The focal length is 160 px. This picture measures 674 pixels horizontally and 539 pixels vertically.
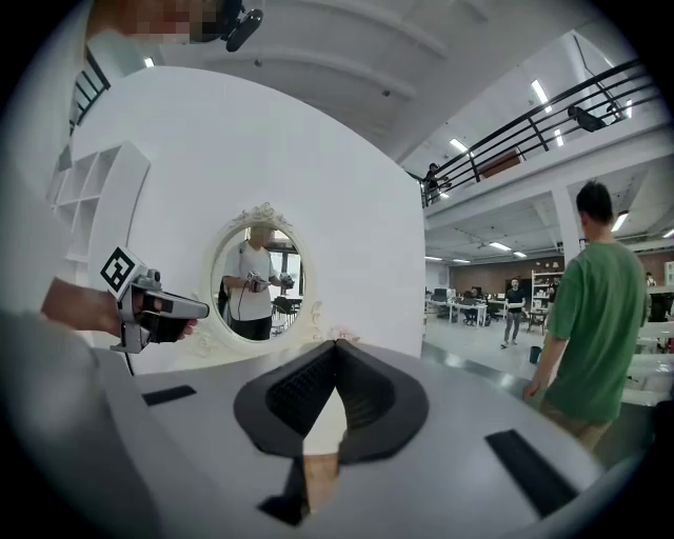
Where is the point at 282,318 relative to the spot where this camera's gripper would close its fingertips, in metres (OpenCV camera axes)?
(-0.258, 0.194, 0.619)

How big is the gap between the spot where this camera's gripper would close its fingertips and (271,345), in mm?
697

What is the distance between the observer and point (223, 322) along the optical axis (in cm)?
63.1

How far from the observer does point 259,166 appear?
69.8cm

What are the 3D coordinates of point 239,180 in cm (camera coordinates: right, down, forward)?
(-48.7, -43.0, 66.2)

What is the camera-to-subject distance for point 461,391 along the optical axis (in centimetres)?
133.4

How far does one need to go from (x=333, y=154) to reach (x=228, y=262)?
0.843 metres

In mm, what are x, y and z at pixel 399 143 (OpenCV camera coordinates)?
(1729, -3465, 3652)

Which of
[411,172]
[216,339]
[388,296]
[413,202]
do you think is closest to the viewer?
[216,339]

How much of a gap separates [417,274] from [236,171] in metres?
1.208

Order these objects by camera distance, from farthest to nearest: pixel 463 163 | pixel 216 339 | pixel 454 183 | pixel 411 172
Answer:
pixel 411 172 > pixel 454 183 > pixel 463 163 > pixel 216 339

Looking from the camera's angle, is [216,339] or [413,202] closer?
[216,339]

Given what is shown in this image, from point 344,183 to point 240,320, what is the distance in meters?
0.904

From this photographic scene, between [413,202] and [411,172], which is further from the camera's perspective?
[411,172]

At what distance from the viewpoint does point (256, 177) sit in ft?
2.262

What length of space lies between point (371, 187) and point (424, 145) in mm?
4395

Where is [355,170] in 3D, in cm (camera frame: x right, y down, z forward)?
(10.7, -59.5, 88.5)

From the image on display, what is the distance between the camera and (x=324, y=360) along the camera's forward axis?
9.1 cm

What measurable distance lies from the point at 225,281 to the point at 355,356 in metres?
0.792

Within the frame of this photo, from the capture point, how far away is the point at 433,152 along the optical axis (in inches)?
141.52

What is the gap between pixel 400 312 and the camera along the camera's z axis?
0.907 metres

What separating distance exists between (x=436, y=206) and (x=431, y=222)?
360 mm

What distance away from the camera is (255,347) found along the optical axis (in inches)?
25.10

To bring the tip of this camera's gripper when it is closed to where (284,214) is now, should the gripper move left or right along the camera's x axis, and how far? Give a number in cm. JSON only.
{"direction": "left", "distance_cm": 24.6}

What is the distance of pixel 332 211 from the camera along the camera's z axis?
0.805 m

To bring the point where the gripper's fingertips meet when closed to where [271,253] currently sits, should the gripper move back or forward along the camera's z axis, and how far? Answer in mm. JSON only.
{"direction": "forward", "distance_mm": 628}

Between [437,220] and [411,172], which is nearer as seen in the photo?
[437,220]
